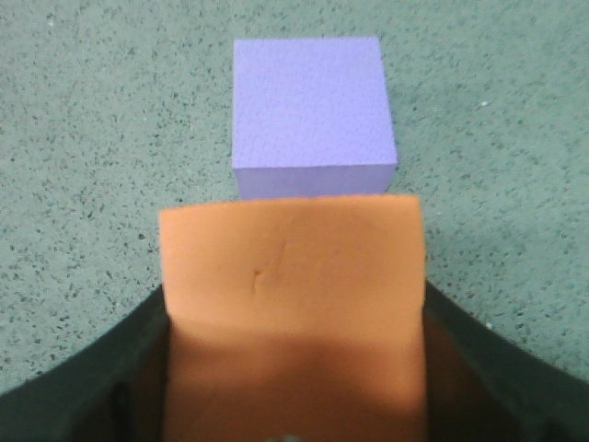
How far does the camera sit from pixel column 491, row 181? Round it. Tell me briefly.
About 23 centimetres.
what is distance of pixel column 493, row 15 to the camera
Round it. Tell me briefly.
Somewhere near 27 centimetres.
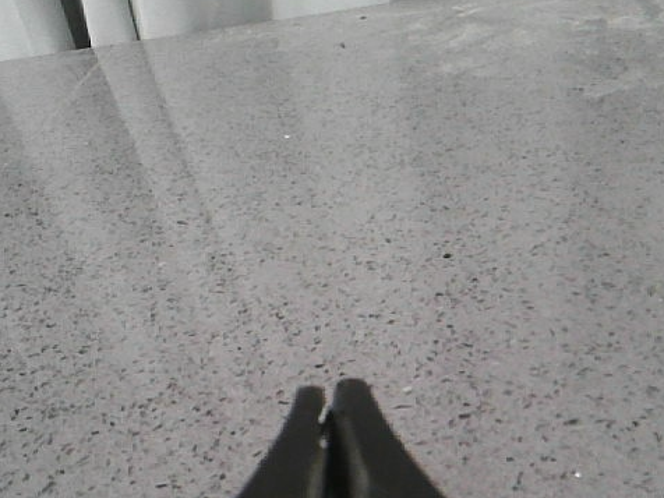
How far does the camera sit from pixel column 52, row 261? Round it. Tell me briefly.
About 30 centimetres.
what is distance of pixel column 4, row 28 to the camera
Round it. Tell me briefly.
Somewhere near 62 centimetres.
